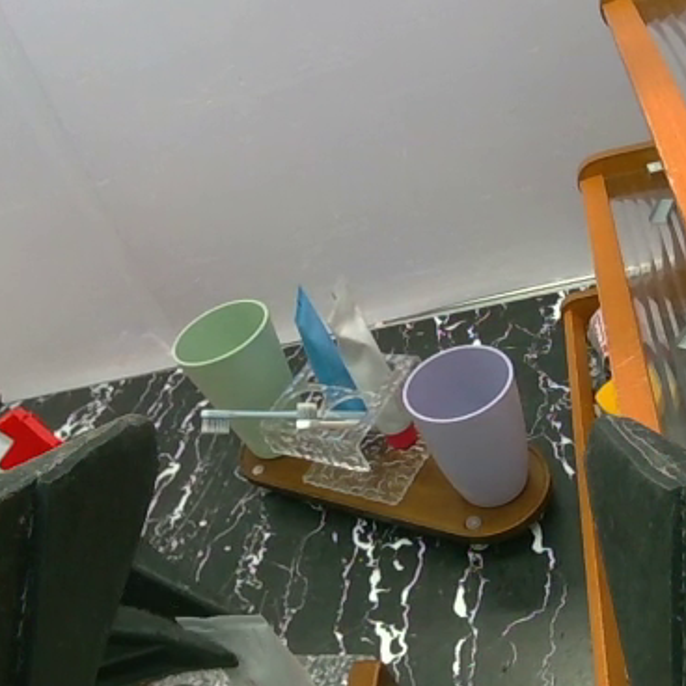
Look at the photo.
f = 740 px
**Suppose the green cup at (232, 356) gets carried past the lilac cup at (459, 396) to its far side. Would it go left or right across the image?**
right

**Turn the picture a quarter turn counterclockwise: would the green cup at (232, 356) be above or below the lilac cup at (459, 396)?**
below

